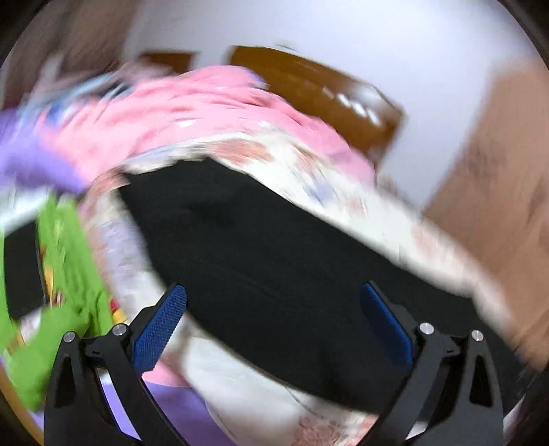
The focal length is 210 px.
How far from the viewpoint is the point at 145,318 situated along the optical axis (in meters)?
0.072

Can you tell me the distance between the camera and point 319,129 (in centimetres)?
129.1

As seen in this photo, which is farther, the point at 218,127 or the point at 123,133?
the point at 218,127

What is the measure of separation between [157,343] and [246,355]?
0.269ft

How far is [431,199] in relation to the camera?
61.00 inches

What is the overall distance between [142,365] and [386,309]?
10.4cm

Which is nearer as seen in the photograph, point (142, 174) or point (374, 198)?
point (142, 174)

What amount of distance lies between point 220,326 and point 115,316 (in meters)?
0.138

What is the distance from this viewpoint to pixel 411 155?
1512 millimetres

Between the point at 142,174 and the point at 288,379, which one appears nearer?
the point at 288,379

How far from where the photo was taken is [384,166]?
5.503 ft

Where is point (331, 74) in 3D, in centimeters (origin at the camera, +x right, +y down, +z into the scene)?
(50.0, -130.2, 143.4)

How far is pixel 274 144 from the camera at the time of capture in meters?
0.475

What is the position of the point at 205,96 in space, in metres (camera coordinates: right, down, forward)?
(-0.331, -0.634, 0.855)

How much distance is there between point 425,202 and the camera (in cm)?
162.3

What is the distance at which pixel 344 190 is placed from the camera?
46.7cm

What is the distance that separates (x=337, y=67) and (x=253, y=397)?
2111mm

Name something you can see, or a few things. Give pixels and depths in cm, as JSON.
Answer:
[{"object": "pink blanket", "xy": [192, 113], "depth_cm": 63.3}, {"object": "floral bedsheet", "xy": [309, 178], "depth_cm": 44.8}, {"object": "brown wooden headboard", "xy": [319, 89], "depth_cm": 149.4}]
